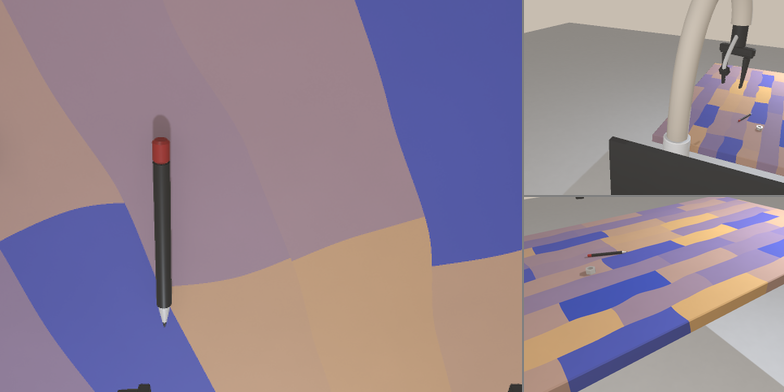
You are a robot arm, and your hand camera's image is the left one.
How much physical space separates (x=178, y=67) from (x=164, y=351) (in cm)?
14.5

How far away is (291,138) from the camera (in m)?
0.21

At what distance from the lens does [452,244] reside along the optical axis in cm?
23.4

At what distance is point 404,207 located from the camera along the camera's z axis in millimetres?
226

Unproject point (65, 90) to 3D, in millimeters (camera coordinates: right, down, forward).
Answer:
(-76, -41, 204)

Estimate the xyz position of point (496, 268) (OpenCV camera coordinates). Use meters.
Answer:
(0.106, 0.033, 0.240)

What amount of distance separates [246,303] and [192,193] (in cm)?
6.3

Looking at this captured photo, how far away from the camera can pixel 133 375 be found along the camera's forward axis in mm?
273

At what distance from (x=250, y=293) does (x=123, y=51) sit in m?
0.12

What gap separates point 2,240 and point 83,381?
9.0cm

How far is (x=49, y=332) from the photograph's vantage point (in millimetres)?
260

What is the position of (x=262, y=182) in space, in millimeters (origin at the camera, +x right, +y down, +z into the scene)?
(1, -6, 221)

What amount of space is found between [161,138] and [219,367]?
127mm

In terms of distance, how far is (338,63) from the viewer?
0.650ft

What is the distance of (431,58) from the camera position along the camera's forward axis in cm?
19.7

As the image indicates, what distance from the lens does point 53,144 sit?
0.702 ft

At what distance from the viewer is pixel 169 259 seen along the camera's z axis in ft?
0.77
